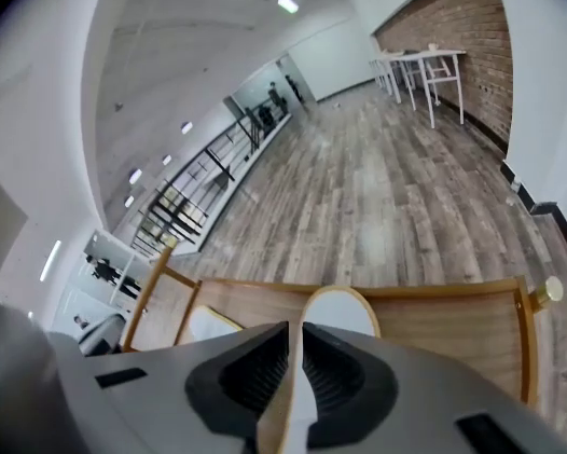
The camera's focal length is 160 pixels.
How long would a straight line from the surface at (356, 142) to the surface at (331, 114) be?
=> 1.99 m
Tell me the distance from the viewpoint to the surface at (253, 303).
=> 0.27 m
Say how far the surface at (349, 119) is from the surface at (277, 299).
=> 3.21 m
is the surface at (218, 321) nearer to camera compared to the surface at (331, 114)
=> yes
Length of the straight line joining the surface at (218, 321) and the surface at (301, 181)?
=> 1.83 m
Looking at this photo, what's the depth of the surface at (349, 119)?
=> 2.47 m
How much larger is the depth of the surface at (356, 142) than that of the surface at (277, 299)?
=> 1.56 m
